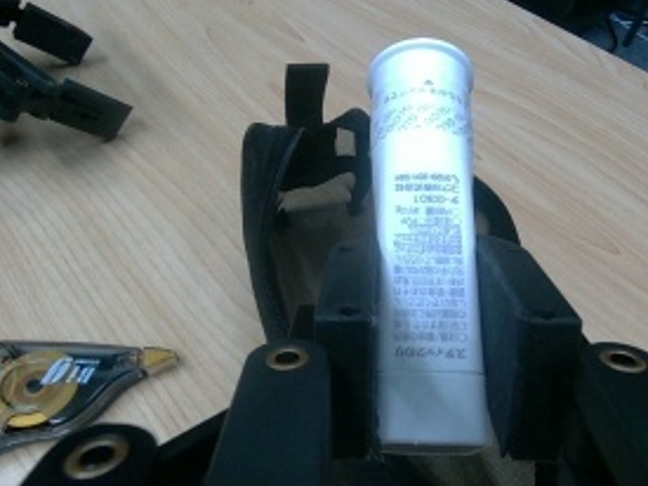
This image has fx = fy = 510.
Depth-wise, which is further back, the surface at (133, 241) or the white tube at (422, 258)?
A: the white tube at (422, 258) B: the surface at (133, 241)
B
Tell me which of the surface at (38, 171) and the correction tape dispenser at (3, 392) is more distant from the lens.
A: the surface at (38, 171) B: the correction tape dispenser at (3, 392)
A
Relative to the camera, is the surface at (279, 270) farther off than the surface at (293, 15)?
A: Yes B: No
B
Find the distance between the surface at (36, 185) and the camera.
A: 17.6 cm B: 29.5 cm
B
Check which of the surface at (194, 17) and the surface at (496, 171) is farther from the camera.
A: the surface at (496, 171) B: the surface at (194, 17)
B
